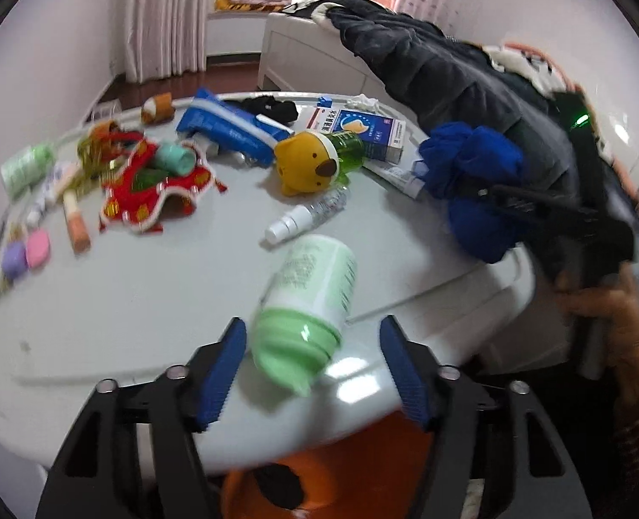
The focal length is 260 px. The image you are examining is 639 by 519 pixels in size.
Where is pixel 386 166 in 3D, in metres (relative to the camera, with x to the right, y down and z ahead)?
(0.079, -0.109, 0.287)

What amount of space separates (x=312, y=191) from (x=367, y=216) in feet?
0.196

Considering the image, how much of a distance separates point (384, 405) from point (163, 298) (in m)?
0.172

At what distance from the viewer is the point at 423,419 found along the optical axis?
0.063 meters

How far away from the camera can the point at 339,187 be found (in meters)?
0.247

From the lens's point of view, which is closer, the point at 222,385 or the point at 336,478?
the point at 222,385

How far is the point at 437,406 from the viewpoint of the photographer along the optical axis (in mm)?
63

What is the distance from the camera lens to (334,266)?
0.483ft

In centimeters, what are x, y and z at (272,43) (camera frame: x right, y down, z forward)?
(-22.8, -107.5, 95.7)

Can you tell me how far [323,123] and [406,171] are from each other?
11.4cm

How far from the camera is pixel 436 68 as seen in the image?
0.361 meters

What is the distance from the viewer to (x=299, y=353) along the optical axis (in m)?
0.117

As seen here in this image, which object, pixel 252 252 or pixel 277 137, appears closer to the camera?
pixel 252 252

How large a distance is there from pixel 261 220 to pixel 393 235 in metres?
0.125

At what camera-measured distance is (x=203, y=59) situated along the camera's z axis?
1.284m

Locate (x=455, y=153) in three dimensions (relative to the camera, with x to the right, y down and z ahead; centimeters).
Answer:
(13.3, -10.3, 21.5)

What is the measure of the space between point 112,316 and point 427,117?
53.3 centimetres

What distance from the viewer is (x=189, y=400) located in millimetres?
62

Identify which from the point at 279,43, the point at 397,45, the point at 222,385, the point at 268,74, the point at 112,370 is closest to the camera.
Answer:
the point at 222,385

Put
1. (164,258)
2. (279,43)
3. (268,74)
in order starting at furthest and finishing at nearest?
(268,74), (279,43), (164,258)

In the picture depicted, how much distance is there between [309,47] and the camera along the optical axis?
714mm

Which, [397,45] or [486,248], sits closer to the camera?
[486,248]

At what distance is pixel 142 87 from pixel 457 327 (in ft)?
6.513
